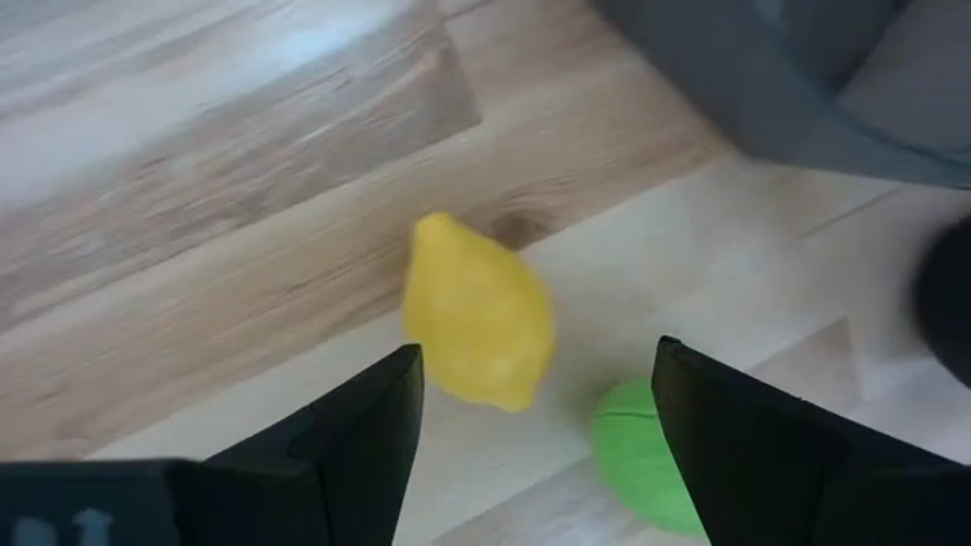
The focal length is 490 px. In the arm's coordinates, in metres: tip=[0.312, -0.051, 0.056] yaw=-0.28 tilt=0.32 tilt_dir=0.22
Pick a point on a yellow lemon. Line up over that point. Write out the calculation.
Yellow lemon: pixel (474, 310)
Where the gripper would land: (501, 330)
Error right in the picture ≈ -0.007 m
Error up in the picture ≈ 0.006 m
Picture right, in the arm's axes = (cos(yaw), sin(yaw)) = (cos(-0.28), sin(-0.28)) = (0.961, -0.276)
Picture up, in the arm's axes = (-sin(yaw), cos(yaw)) = (0.276, 0.961)
Move = error right × picture right + error up × picture up = -0.007 × (0.961, -0.276) + 0.006 × (0.276, 0.961) = (-0.005, 0.008) m
Target = tip + move = (0.312, -0.051) + (-0.005, 0.008) = (0.307, -0.043) m
Length of the move = √((-0.005)² + 0.008²) = 0.009 m
Lined up before the move (within 0.02 m)? 0.009 < 0.02, so yes
